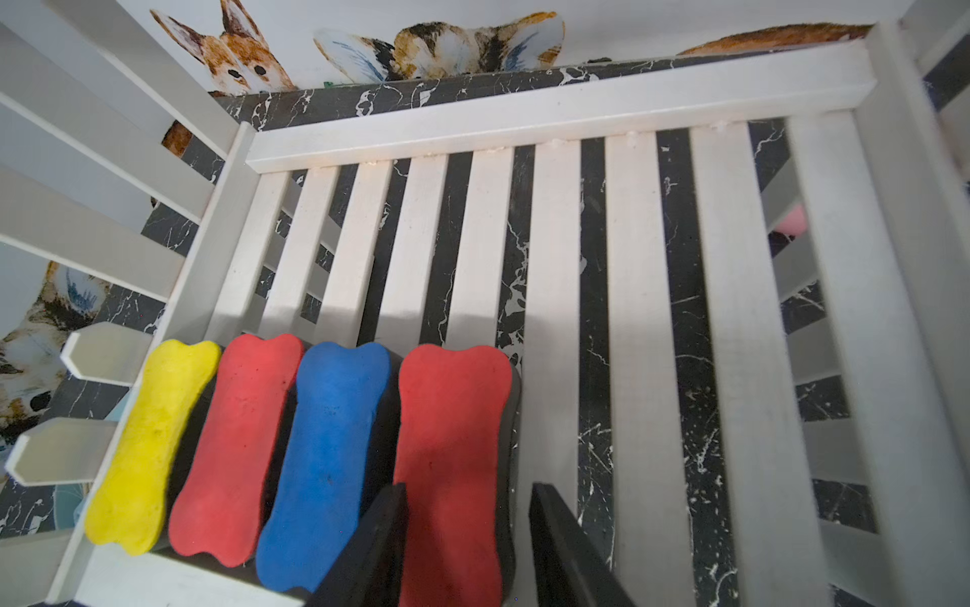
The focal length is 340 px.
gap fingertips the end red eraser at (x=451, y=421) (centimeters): 2
